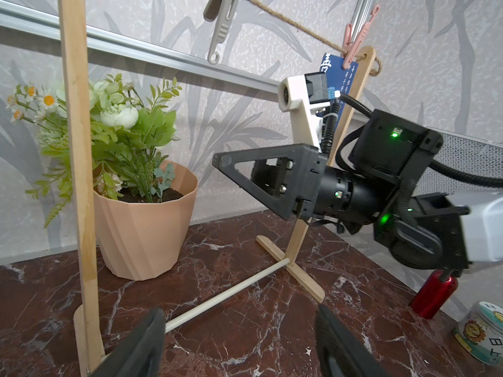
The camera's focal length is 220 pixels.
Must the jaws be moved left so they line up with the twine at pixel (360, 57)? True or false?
False.

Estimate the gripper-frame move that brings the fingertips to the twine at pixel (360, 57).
Right by 20.4 centimetres, up by 11.3 centimetres and forward by 36.0 centimetres.

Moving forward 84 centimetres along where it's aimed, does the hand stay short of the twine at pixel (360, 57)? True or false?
False.

